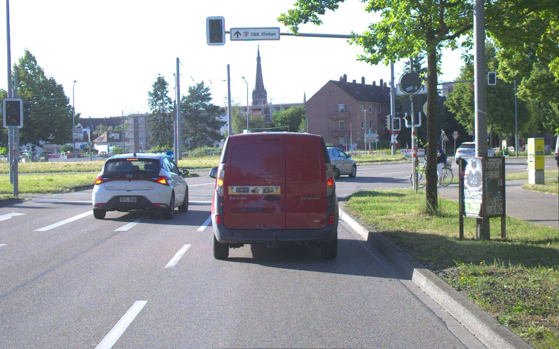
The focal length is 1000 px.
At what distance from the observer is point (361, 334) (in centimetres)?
841

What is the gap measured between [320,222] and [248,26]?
22633 millimetres

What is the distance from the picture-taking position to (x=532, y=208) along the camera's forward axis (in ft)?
69.9

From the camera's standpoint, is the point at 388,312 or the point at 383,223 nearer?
the point at 388,312

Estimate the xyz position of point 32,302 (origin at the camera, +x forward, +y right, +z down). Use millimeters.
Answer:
(9989, -2459, 1313)

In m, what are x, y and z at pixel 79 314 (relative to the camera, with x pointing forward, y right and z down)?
(9.27, -1.85, 1.32)

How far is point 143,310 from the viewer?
952cm

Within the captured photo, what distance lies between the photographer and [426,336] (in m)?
8.39

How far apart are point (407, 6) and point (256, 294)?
9.04 m

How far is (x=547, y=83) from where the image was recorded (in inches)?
1696

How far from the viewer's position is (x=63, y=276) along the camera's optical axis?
12.0 metres

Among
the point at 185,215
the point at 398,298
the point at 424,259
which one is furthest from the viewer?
the point at 185,215

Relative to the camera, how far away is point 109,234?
18.0 meters

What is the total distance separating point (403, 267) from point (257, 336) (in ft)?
17.5

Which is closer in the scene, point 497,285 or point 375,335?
point 375,335

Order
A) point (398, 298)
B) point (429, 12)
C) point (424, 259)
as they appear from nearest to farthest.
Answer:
1. point (398, 298)
2. point (424, 259)
3. point (429, 12)

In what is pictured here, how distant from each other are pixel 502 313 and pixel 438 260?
3738 millimetres

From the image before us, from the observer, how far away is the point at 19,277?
11.9 m

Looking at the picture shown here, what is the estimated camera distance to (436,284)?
423 inches

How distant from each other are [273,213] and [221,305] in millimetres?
3326

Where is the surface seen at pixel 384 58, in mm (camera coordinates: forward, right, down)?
(20752, 2224, -2323)

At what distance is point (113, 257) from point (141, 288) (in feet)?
11.1

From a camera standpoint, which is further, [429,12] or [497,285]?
[429,12]
